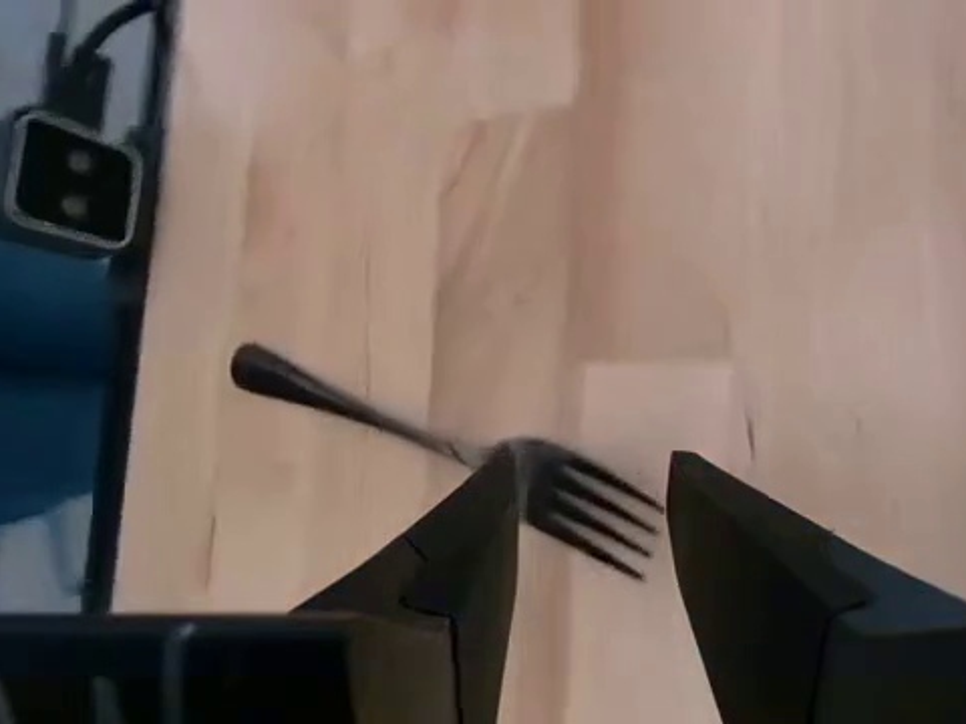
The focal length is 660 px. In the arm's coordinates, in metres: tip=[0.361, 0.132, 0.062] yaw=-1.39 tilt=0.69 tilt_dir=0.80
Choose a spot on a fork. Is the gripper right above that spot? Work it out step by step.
Fork: at (405, 431)
Going straight down, the gripper lands at: (693, 482)
Offset right in the image ~ -0.090 m
Offset up in the image ~ 0.016 m
Image right, in the arm's axes = (cos(yaw), sin(yaw)) = (cos(-1.39), sin(-1.39)) = (0.180, -0.984)
Image up, in the arm's axes = (-sin(yaw), cos(yaw)) = (0.984, 0.180)
Move = offset right * image right + offset up * image up = -0.090 * (0.180, -0.984) + 0.016 * (0.984, 0.180) = (0.000, 0.091) m
New position = tip + move = (0.361, 0.132) + (0.000, 0.091) = (0.361, 0.223) m
Distance to move = sqrt(0.000**2 + 0.091**2) = 0.091 m
Lined up (within 0.02 m)? 0.091 >= 0.02, so no
